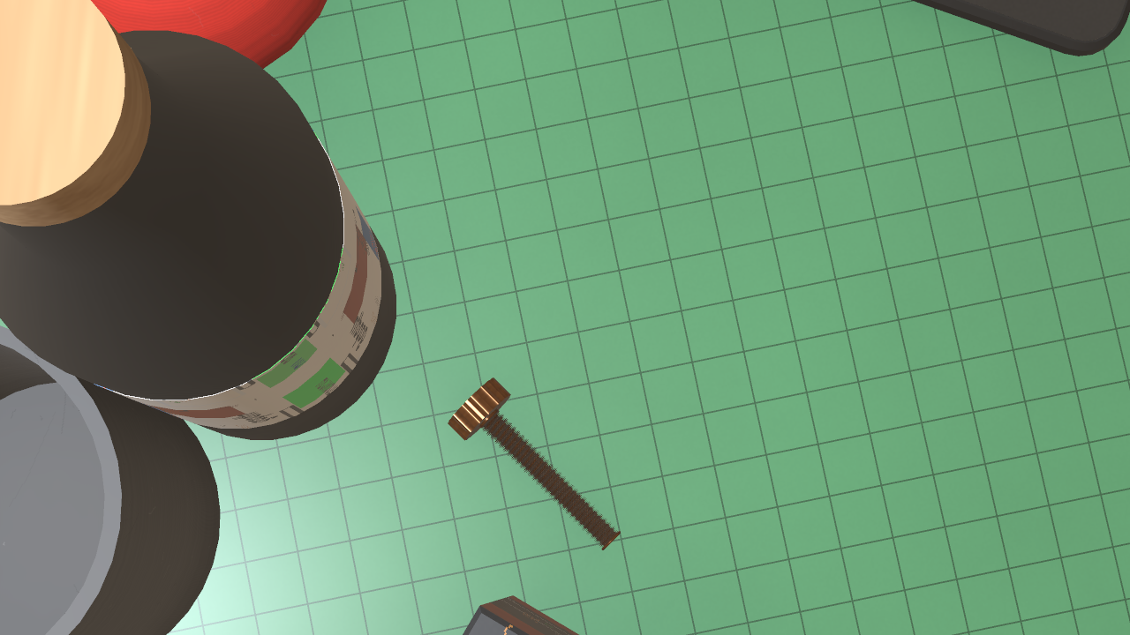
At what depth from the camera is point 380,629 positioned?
0.50m

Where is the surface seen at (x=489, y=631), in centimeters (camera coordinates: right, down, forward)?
(-1.1, 4.6, 32.8)

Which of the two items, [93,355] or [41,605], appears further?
[41,605]

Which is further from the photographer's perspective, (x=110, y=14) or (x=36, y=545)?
(x=36, y=545)

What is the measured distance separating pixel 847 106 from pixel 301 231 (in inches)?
7.38

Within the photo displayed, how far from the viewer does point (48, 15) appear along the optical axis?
0.28 m

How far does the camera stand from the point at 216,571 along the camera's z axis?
19.69 inches

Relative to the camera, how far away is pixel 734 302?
1.661 ft

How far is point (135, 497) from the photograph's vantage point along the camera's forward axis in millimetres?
405

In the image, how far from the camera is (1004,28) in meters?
0.51

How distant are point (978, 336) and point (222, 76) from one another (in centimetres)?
21.5

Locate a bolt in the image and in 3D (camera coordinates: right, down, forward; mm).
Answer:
[488,419], at (-17, 22, 494)

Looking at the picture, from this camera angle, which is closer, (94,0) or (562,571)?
(94,0)

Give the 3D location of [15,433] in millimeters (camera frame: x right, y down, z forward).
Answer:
(-122, 26, 500)

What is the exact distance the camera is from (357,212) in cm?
42.7

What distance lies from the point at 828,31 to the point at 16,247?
0.24 m

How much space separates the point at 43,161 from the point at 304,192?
0.09 meters

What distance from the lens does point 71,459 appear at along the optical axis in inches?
19.65
